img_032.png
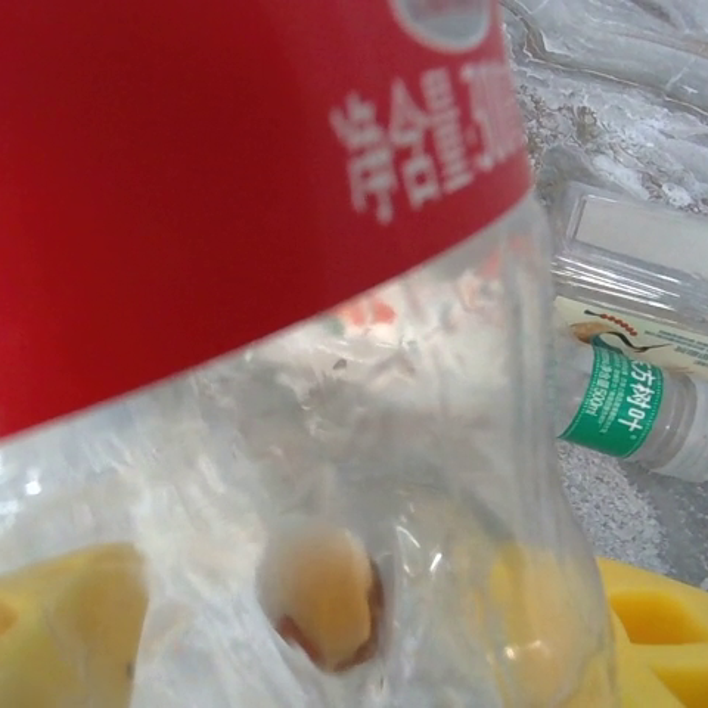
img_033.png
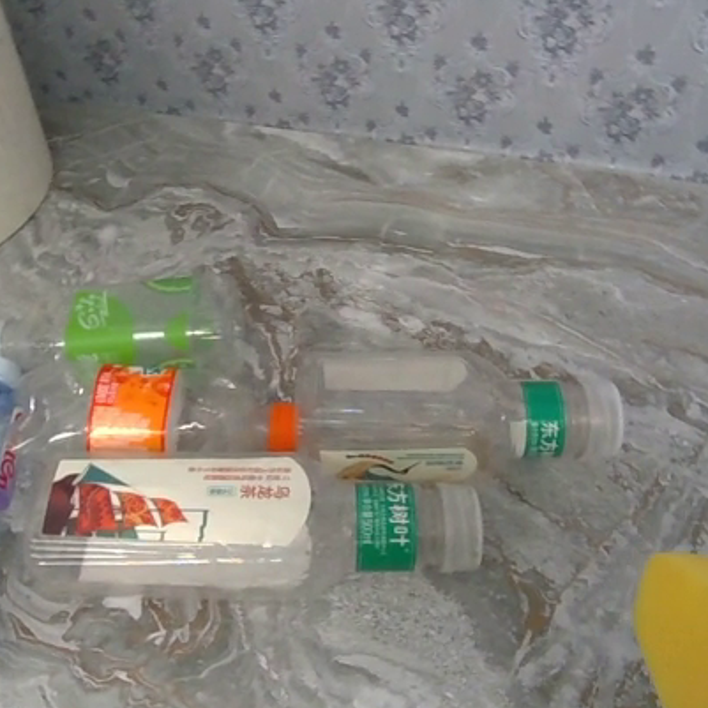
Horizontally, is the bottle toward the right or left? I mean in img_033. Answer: left
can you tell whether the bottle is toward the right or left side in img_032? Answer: right
